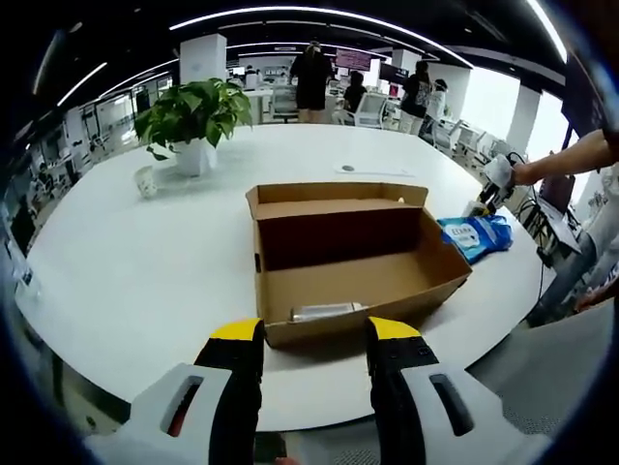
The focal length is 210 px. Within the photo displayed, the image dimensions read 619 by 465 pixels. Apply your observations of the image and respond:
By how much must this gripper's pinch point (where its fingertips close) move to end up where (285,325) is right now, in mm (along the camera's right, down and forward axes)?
(-27, 41, 58)

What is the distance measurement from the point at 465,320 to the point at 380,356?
0.321 metres

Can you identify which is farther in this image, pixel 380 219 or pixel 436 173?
pixel 436 173

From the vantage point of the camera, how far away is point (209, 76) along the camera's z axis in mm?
3448

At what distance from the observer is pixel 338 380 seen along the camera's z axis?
8.09 inches

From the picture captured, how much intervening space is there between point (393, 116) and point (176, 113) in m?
3.319

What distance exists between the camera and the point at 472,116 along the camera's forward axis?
137.16 inches

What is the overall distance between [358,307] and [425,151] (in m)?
0.980

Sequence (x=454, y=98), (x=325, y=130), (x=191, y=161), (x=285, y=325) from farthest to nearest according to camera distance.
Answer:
(x=454, y=98) → (x=325, y=130) → (x=191, y=161) → (x=285, y=325)

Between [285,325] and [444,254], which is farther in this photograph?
[444,254]

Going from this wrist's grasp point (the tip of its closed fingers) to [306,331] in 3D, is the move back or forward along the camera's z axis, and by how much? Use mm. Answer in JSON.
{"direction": "forward", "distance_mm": 82}

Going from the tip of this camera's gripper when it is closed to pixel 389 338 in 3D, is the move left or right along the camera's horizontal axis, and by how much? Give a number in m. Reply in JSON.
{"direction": "right", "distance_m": 0.037}

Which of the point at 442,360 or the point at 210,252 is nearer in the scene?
the point at 442,360

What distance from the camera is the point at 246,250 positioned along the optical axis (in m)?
0.350

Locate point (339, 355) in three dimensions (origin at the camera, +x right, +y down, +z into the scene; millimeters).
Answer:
(31, 162, 231)

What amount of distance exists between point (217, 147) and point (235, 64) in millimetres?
6180

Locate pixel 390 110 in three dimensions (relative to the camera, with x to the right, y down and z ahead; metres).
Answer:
(1.217, -1.984, 2.800)

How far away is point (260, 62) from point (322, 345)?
693.5 cm

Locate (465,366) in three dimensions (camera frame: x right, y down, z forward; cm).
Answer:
(23.3, 21.2, 20.0)

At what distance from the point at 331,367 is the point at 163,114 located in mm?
636

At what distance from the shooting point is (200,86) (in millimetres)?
341

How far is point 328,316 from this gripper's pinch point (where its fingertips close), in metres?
0.074

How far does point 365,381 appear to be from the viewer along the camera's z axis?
0.204 metres

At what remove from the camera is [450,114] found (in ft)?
11.384

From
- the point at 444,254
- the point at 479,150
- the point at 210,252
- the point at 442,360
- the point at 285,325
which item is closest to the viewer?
the point at 285,325

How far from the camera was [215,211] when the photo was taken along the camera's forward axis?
16.66 inches

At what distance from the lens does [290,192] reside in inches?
16.79
